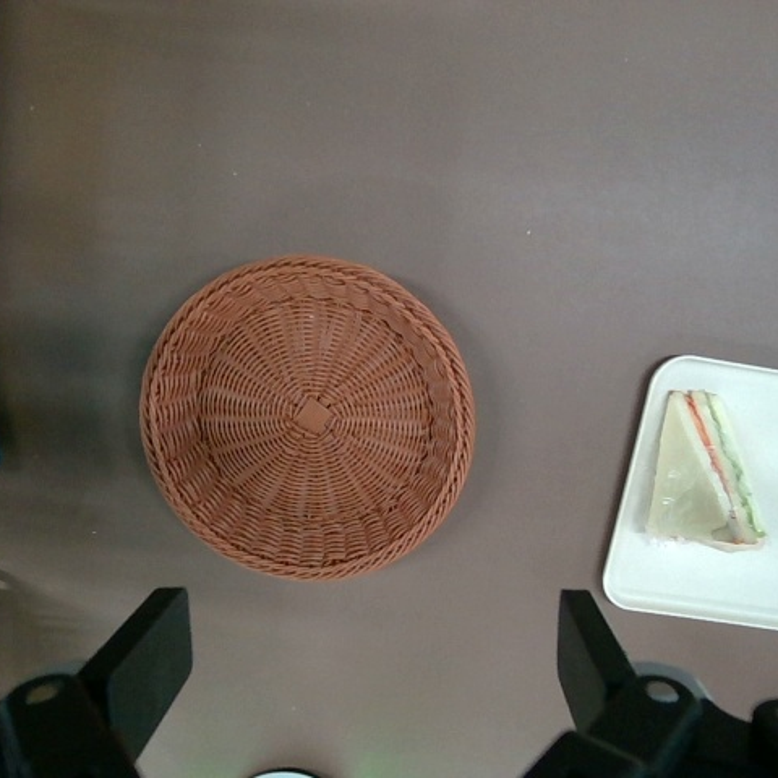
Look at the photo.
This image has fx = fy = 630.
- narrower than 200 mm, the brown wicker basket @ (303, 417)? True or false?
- False
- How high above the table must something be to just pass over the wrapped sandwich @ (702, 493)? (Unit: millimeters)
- 91 mm
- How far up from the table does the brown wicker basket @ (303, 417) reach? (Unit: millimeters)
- 59 mm
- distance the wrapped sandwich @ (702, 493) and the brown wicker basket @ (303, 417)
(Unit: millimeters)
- 375 mm
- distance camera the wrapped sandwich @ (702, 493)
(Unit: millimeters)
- 576 mm
